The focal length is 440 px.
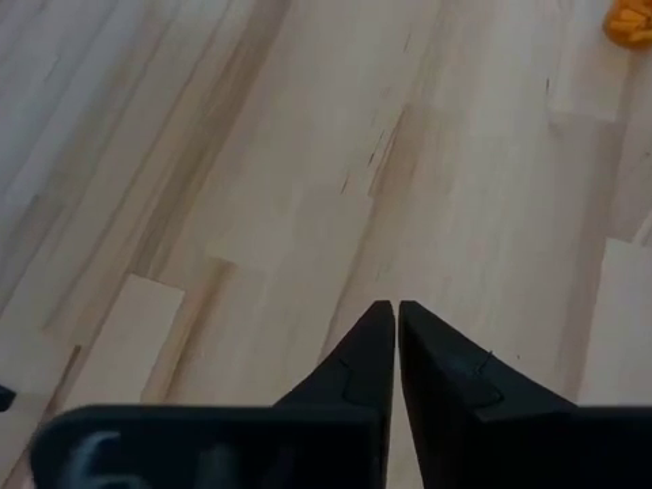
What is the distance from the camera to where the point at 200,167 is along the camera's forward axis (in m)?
0.306

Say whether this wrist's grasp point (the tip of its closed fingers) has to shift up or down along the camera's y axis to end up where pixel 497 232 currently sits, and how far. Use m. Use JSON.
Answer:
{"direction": "up", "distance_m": 0.027}

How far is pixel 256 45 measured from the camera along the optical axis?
334mm

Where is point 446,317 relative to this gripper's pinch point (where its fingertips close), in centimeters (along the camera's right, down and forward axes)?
(5.0, 2.1, 13.6)

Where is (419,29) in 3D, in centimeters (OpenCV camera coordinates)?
(6.8, -15.6, 31.4)

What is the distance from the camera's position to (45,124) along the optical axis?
342 millimetres

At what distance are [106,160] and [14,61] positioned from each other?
0.449 ft

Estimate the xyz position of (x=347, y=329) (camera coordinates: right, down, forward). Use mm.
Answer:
(13, 49, 252)

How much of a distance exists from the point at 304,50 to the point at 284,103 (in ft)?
0.154

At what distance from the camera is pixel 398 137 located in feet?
0.943

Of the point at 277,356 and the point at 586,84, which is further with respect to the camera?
the point at 586,84

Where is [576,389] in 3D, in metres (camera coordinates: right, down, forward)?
(0.132, 0.076, 0.220)

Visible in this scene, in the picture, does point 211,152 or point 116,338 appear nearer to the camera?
point 116,338

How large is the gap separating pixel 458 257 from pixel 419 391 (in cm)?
18.2

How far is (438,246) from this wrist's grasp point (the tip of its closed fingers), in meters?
0.159

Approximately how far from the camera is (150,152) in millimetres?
317

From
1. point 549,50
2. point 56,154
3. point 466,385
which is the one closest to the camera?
point 466,385

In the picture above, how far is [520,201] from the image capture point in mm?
258

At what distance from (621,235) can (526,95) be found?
109 millimetres

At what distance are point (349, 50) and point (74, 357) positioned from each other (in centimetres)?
27.2

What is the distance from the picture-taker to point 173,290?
279 mm

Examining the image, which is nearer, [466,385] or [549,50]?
[466,385]

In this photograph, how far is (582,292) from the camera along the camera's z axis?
235 mm

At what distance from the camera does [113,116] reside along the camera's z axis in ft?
1.095

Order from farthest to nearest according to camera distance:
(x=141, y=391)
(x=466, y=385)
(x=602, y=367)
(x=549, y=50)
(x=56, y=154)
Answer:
(x=56, y=154) → (x=549, y=50) → (x=141, y=391) → (x=602, y=367) → (x=466, y=385)

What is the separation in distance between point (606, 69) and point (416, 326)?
28.7 centimetres

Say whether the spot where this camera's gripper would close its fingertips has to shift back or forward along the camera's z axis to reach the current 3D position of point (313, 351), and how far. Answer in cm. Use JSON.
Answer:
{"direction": "forward", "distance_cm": 14.3}
